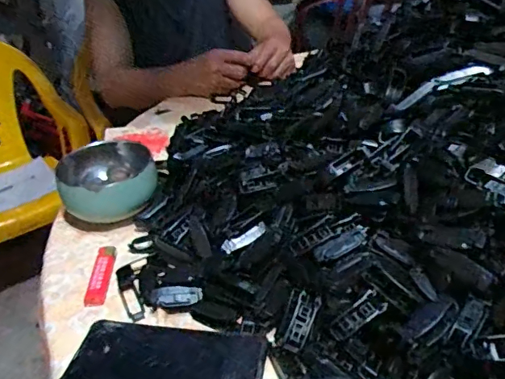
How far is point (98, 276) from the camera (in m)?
0.494
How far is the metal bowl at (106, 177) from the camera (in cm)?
59.6
